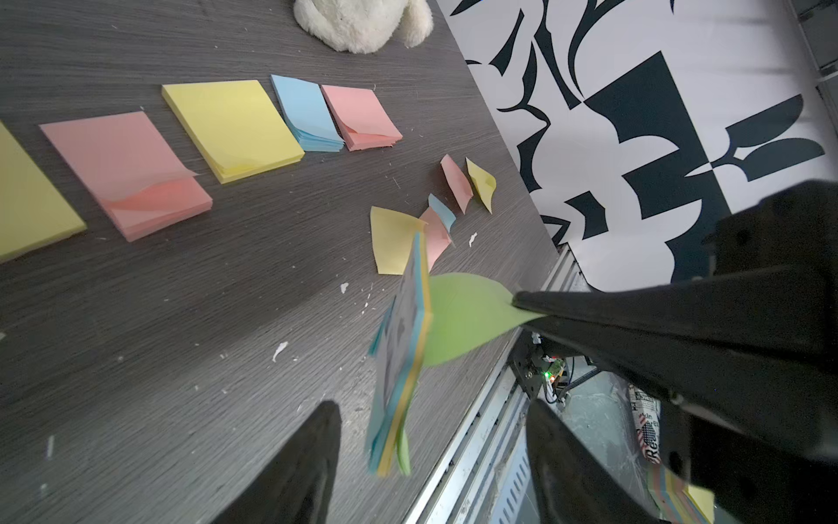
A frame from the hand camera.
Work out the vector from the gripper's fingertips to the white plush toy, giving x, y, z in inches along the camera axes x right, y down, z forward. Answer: -3.1, -11.3, 9.2
